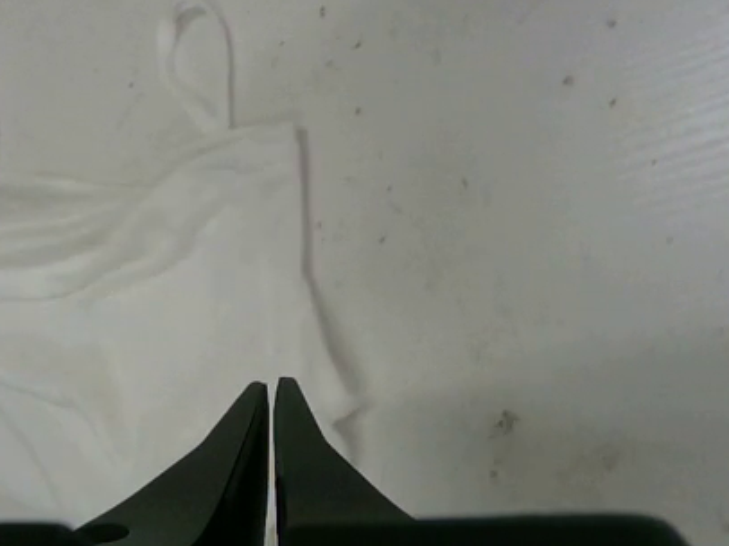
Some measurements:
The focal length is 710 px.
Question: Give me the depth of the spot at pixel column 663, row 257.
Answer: 21.0 cm

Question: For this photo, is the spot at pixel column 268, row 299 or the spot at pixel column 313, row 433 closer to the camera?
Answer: the spot at pixel column 313, row 433

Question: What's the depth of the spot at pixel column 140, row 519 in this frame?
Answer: 7.6 cm

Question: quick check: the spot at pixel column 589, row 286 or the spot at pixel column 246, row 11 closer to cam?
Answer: the spot at pixel column 589, row 286

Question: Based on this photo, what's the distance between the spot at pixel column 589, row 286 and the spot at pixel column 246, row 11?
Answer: 16.6 cm

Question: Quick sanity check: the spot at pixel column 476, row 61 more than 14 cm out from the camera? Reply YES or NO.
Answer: YES

